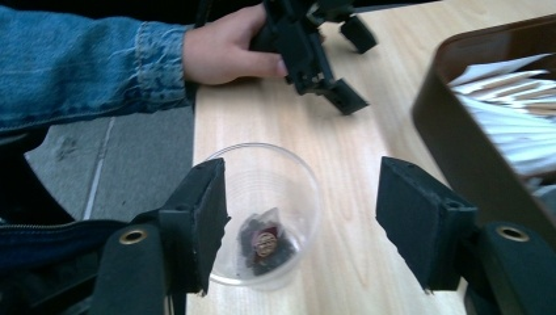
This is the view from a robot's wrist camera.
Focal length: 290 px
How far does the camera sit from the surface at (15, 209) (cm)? 33.6 centimetres
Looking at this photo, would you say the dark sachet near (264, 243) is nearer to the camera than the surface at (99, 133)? yes
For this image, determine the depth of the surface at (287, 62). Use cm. 23.9 centimetres
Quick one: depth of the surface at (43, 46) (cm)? 24.0 centimetres
